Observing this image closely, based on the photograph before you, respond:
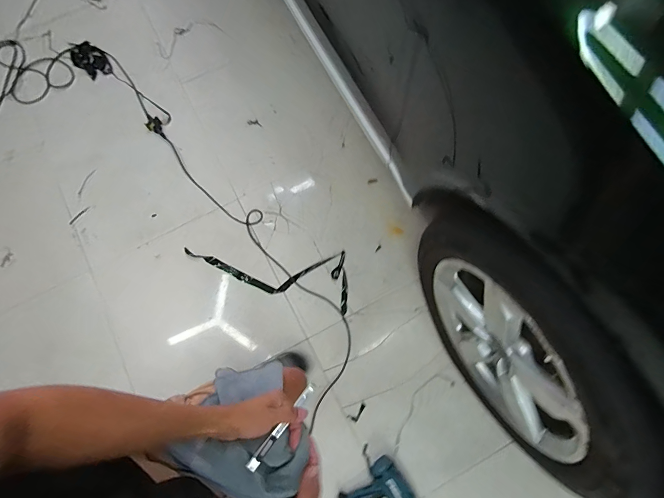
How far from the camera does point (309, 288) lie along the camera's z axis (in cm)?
126.4

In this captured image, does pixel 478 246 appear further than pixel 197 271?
No

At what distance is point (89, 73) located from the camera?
1552 millimetres

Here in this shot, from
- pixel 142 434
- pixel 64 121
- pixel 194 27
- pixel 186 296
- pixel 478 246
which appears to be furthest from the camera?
pixel 194 27

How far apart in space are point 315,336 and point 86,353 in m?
0.818

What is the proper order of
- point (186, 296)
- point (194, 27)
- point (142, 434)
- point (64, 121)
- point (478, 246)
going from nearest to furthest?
point (142, 434), point (478, 246), point (186, 296), point (64, 121), point (194, 27)

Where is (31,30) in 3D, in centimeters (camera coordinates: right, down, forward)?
(-138.1, -100.4, 163.3)

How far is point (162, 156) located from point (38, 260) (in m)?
0.596

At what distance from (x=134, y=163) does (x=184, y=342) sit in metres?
0.749

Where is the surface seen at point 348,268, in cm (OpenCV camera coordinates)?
(6.0, 7.3, 128.3)

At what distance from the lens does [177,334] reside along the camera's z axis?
1234mm

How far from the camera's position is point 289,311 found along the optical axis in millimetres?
1242

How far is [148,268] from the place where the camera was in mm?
1292

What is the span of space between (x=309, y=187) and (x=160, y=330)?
76.0 centimetres

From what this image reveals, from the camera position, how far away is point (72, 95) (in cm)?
152.8

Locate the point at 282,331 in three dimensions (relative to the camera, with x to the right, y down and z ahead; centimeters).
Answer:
(-17.5, 29.5, 122.5)

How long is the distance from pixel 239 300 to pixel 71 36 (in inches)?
57.30

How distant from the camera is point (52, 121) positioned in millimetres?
1462

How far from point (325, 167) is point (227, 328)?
72.6cm

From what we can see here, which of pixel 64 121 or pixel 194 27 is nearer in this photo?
pixel 64 121

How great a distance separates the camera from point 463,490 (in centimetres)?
107.9

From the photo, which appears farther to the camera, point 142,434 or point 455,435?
point 455,435

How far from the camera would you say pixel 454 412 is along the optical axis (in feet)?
3.702
